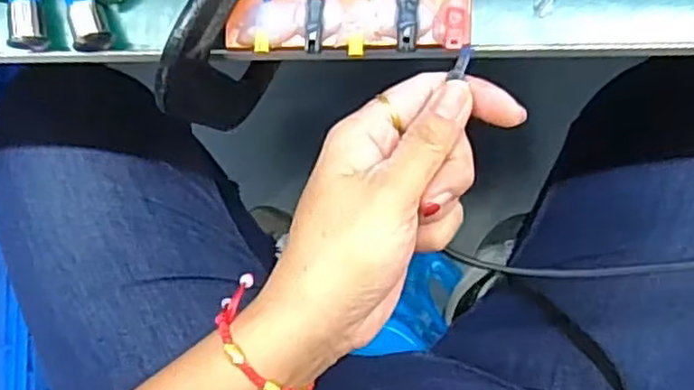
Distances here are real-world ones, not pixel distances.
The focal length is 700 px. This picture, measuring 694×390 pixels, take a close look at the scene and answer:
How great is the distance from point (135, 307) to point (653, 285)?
36.1 centimetres

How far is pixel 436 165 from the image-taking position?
1.010 feet

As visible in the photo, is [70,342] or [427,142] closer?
[427,142]

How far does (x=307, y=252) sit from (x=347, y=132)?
57 millimetres

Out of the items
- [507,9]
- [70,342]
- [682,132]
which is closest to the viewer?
[507,9]

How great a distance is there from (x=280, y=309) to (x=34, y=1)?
20.2 cm

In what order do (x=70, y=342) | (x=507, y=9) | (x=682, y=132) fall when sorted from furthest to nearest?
(x=682, y=132), (x=70, y=342), (x=507, y=9)

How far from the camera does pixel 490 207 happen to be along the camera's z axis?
0.997 metres

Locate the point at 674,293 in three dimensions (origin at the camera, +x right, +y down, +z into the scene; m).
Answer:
(0.218, 0.066, 0.481)

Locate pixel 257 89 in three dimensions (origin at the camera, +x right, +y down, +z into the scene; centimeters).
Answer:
(-6.0, -6.9, 45.6)

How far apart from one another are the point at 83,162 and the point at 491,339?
1.087ft

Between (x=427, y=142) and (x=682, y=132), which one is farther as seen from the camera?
(x=682, y=132)

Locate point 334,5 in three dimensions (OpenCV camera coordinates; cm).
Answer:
(-0.6, -8.9, 32.7)

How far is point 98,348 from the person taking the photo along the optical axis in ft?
1.631

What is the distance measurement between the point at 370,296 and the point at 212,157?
17.11 inches

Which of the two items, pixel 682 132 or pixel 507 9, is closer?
pixel 507 9

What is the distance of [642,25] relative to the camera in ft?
1.075

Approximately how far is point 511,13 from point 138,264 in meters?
0.328

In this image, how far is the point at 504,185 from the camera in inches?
38.94

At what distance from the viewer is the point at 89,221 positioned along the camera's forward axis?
51.6 cm

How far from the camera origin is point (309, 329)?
0.292 metres

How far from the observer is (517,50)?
0.333 metres

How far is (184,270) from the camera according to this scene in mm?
532
